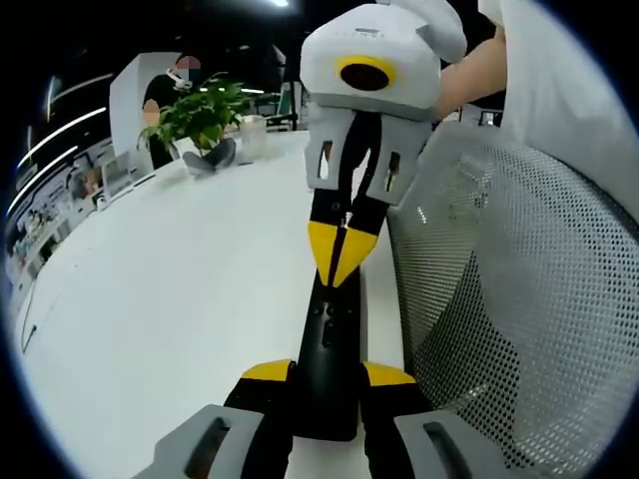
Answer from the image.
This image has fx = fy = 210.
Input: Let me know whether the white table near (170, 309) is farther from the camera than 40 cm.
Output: Nope
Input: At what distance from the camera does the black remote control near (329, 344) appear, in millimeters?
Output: 121 mm
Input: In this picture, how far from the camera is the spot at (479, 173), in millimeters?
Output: 153 mm
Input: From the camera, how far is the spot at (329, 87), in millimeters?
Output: 88 mm
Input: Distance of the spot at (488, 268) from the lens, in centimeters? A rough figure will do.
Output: 13 cm
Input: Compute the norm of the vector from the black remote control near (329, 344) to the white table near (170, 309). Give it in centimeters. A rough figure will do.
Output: 16 cm
